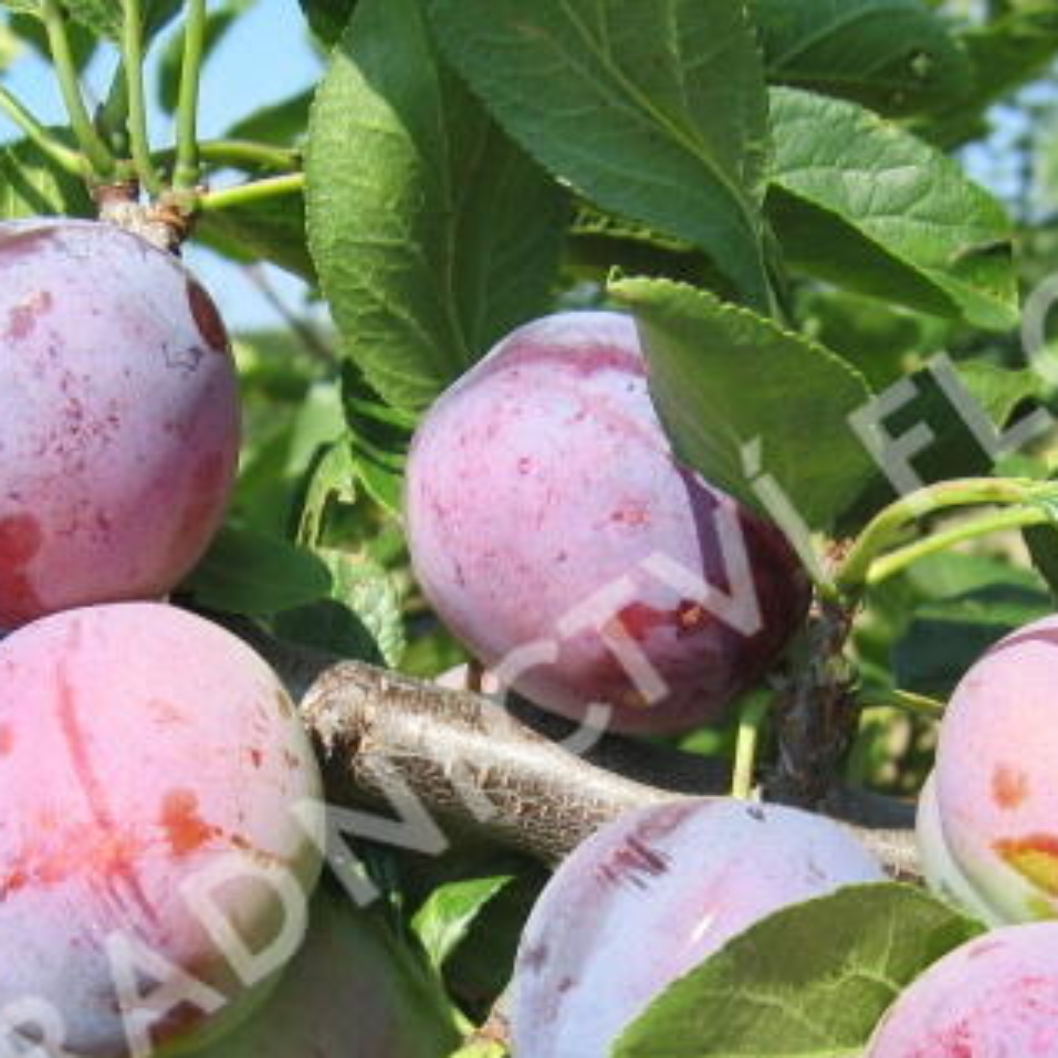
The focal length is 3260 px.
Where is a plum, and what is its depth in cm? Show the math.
Pixel: (124, 827)
Edges: (91, 608), (157, 1056)
Size in pixels = √((157 - 91)² + (1056 - 608)²) = 453 px
Real size ≈ 4.8 cm
Depth = focal length × real size / size in pixels = 3260 × 4.8 / 453 = 34.5 cm
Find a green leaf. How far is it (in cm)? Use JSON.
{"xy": [771, 1046], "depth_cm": 32.5}
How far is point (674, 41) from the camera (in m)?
0.35
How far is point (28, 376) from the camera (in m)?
0.36
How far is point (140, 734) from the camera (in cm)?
34.5
